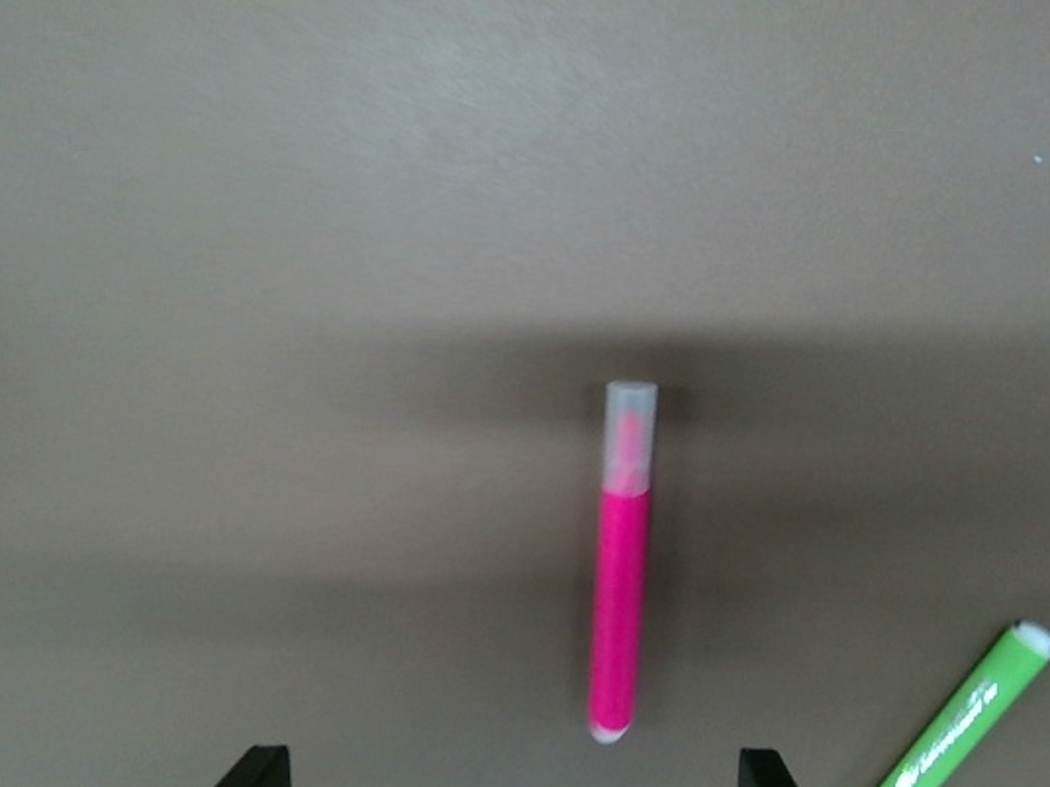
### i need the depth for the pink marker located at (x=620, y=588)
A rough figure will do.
0.26m

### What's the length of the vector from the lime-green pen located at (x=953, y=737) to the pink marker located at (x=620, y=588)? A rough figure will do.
0.13m

